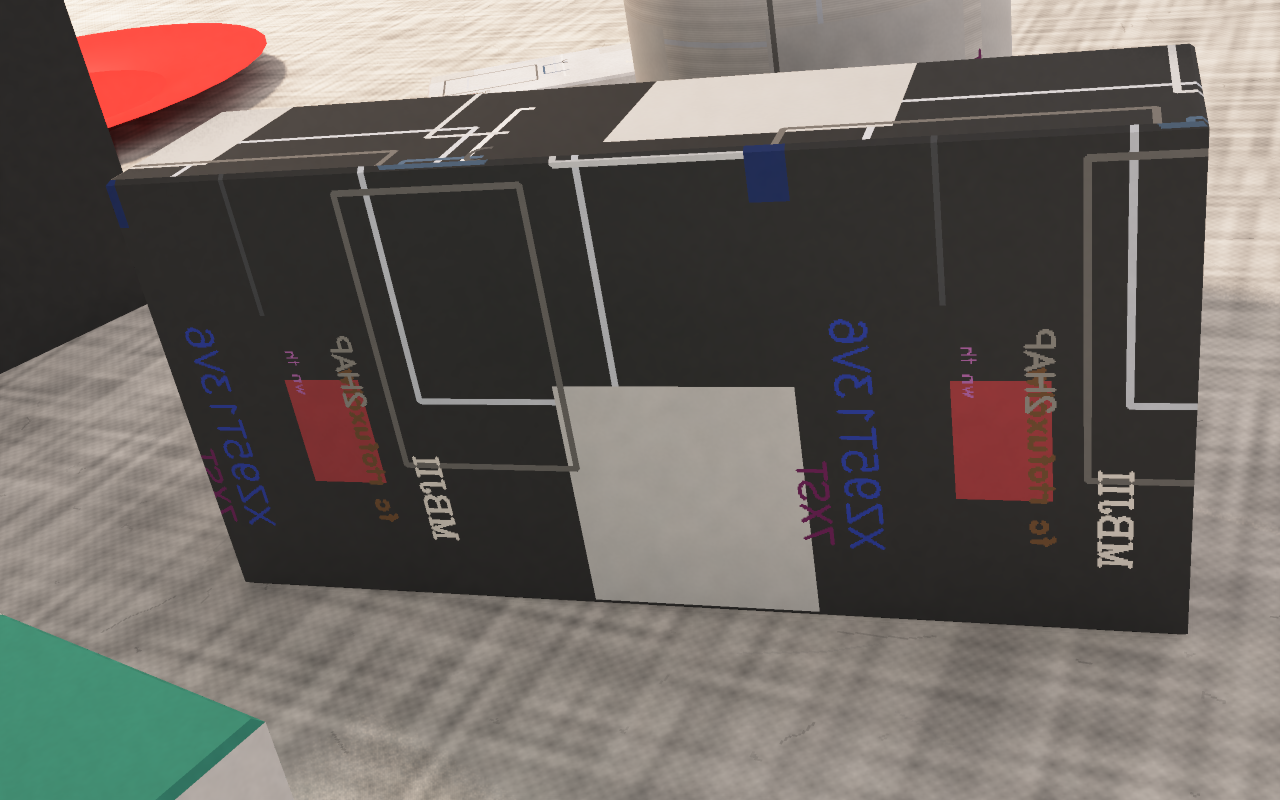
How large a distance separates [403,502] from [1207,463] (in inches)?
6.18

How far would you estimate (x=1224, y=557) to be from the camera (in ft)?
0.805

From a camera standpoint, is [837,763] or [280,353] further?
[280,353]

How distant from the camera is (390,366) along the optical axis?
247mm

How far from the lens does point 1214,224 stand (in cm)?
36.8

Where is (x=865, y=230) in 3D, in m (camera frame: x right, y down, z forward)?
(0.034, -0.026, 0.209)

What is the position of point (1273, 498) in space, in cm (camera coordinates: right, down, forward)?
(11.8, 1.8, 25.8)

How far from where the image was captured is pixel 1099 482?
0.718ft

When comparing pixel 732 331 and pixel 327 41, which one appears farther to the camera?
pixel 327 41

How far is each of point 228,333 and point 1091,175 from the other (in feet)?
0.500

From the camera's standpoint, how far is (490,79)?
1.445 feet

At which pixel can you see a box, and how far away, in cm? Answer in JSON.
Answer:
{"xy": [706, 338], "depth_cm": 22.6}

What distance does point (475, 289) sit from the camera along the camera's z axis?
0.768 ft

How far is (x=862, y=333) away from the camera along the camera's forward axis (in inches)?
8.57

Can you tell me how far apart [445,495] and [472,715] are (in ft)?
0.139

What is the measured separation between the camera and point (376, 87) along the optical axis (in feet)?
2.092

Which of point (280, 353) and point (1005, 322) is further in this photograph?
point (280, 353)

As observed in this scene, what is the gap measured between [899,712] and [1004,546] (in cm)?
3.3
